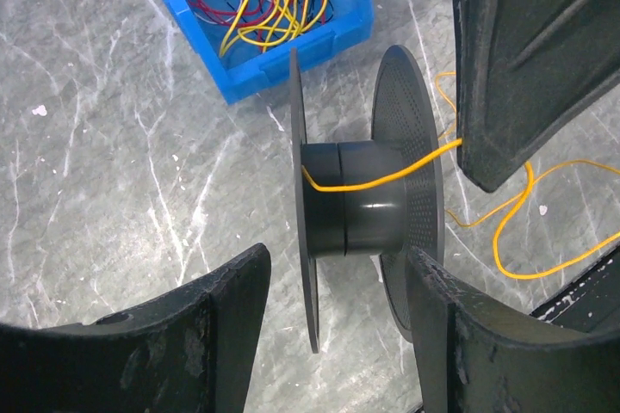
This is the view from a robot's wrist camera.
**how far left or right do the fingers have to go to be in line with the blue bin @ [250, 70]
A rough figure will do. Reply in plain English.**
It comes to 8 centimetres left.

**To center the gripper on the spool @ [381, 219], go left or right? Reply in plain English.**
Should be right.

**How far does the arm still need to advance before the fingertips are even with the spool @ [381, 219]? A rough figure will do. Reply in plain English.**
6 centimetres along the approach axis.

